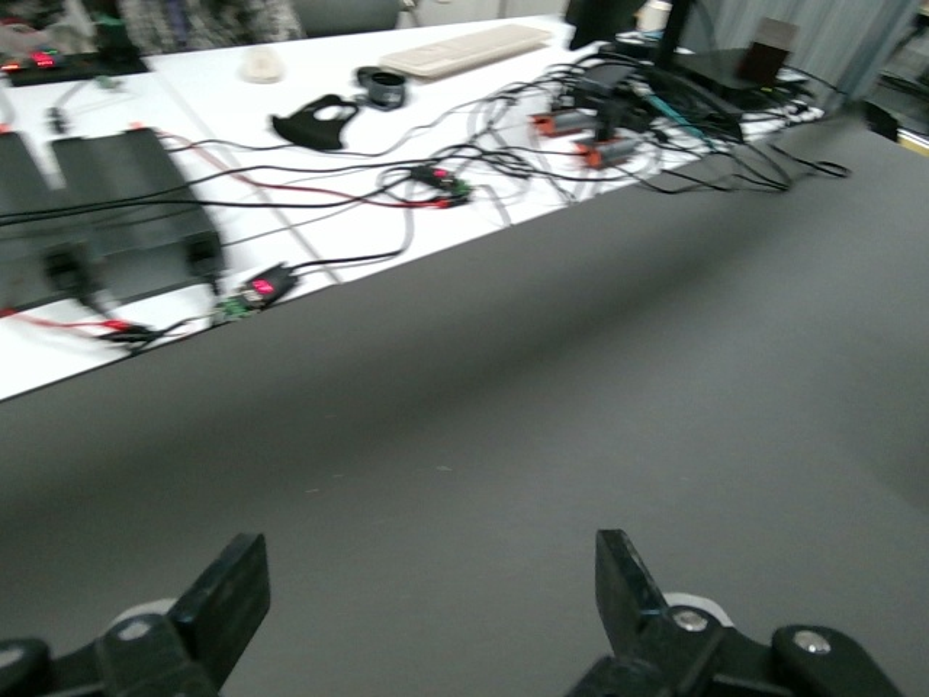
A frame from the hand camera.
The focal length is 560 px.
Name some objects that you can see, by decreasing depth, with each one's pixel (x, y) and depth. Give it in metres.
white keyboard: [469, 51]; 1.129 m
black monitor stand: [723, 73]; 1.125 m
white computer mouse: [262, 64]; 0.964 m
black face mask: [302, 128]; 0.830 m

